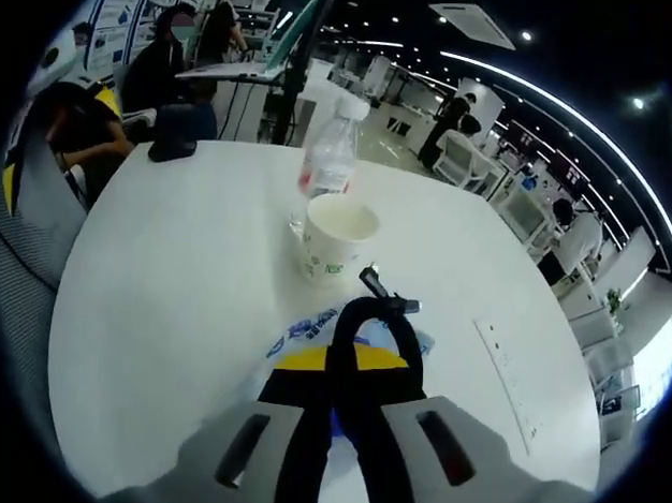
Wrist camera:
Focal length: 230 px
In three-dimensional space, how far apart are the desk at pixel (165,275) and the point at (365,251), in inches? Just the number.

10.2

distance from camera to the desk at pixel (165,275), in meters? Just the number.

0.189

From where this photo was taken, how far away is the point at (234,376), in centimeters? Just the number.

15.7

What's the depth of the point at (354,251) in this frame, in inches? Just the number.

8.4

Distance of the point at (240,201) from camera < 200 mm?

No.

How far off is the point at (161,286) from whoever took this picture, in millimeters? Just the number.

179

